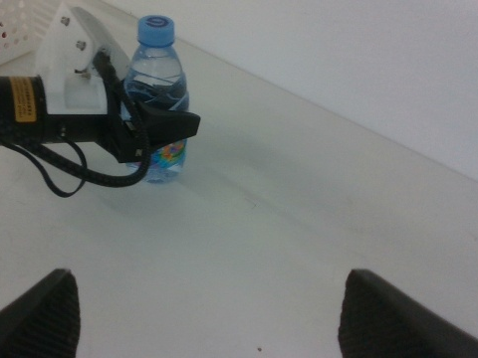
Query: Sideways, where's the bottle compared to the fingertips?
Result: left: 1.5 inches
Query: how far is the blue cap off the gripper centerline, left or right?
Result: left: 1.4 inches
Query: Along the gripper's forward direction, how far do the fingertips have left to the bottle?
Result: around 11.7 inches
Query: How far in the gripper's pointing direction does the blue cap lie beyond the fingertips?
Result: around 11.6 inches
